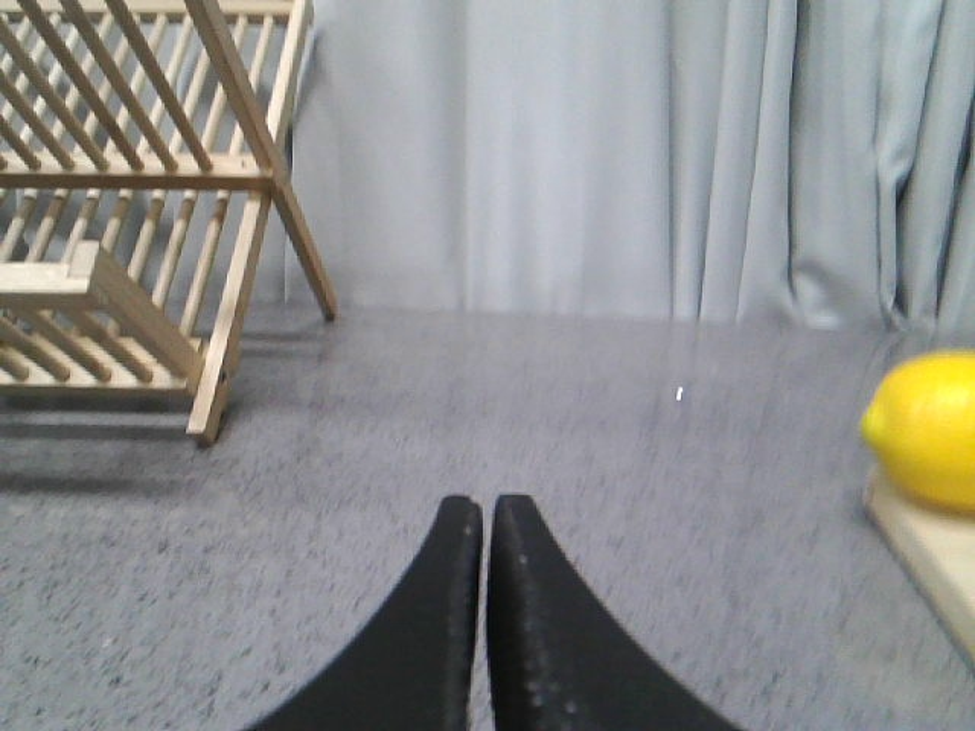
* **the wooden rack at (x=102, y=118) L-R distance from jaws (mm):** left by 220
* **the yellow lemon sideways correction (mm):** right by 174
* **fingertip approach offset of the wooden rack at (x=102, y=118) (mm):** 365
* **fingertip plane to the yellow lemon (mm):** 171
